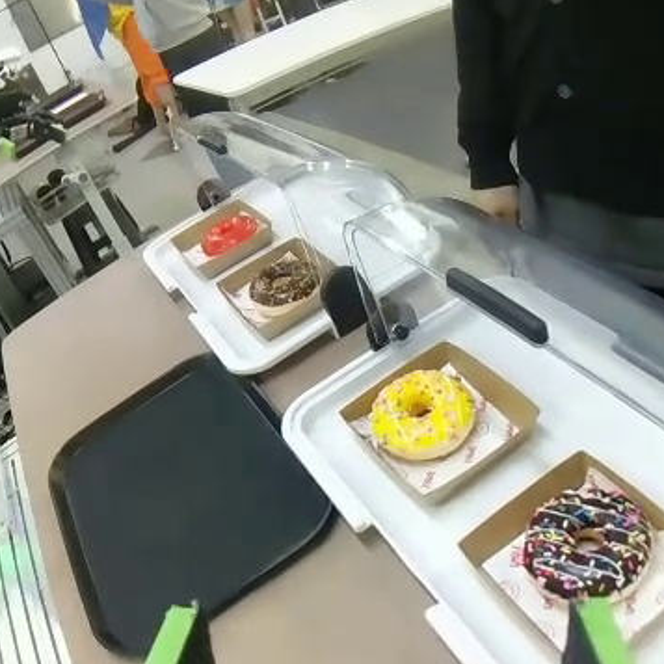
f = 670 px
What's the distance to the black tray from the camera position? Its depth is about 65.5 centimeters.
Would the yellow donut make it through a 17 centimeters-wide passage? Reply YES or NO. YES
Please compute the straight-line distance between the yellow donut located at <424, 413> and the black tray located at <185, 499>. Looks like 25.5 centimeters.
